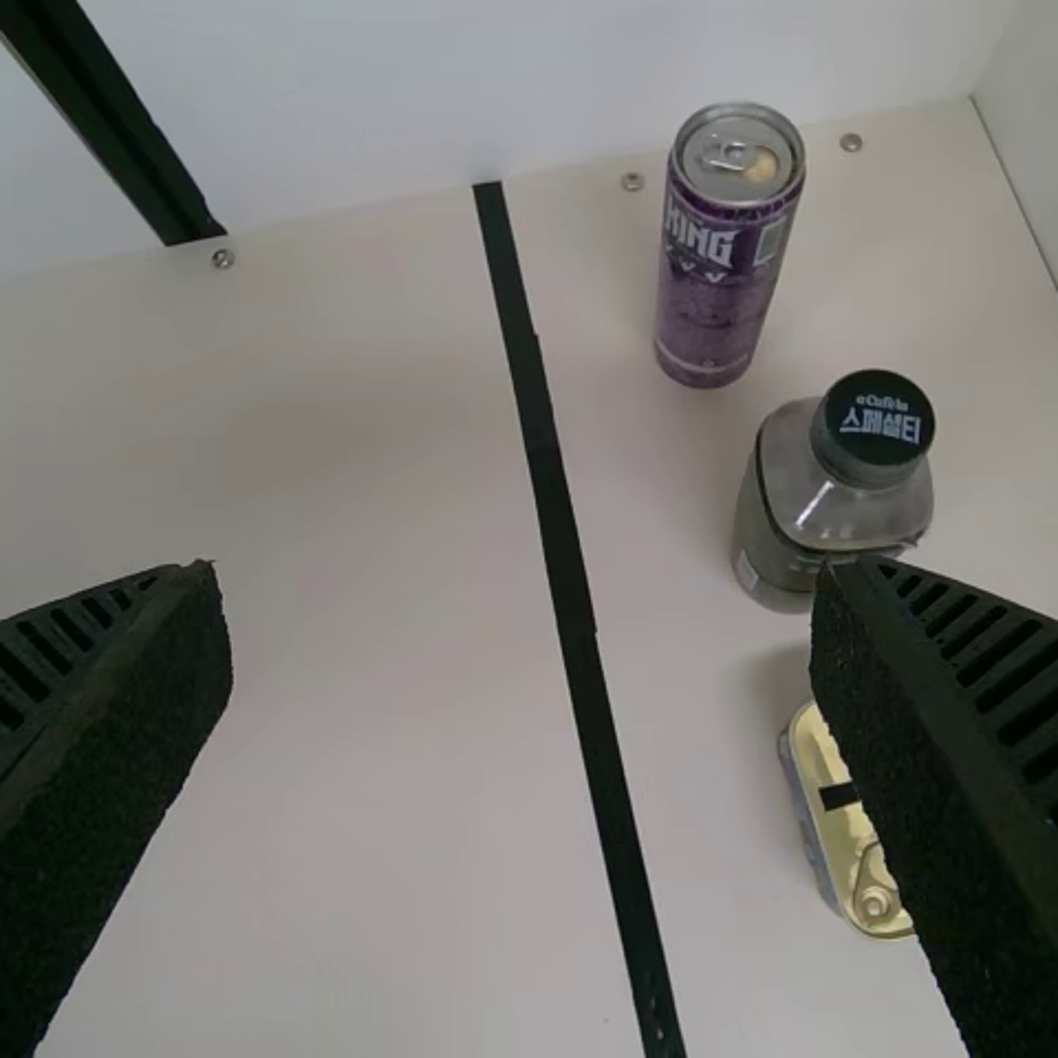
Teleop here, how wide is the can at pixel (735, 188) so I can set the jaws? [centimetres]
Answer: I'd say 5.2 centimetres.
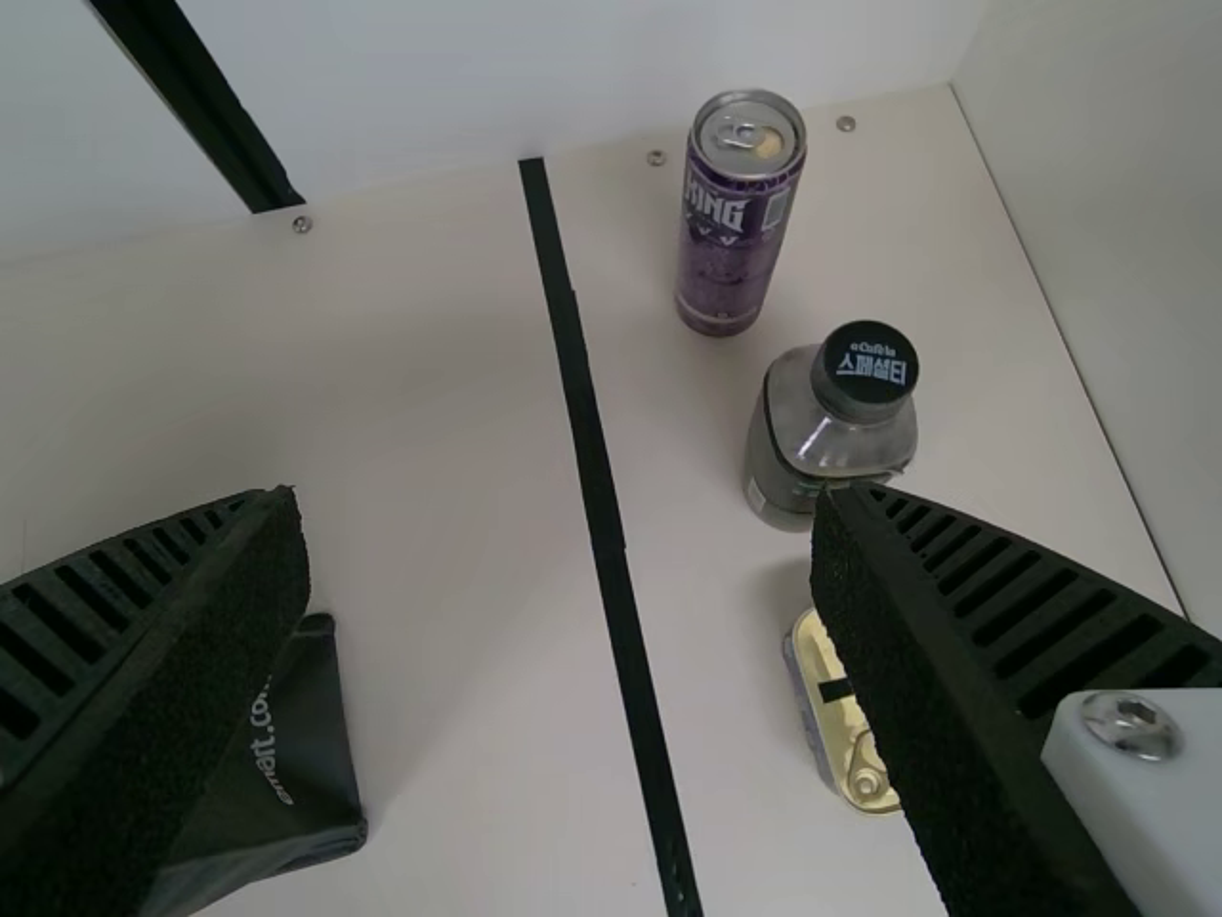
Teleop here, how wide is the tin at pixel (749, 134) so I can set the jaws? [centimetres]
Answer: I'd say 5.2 centimetres.
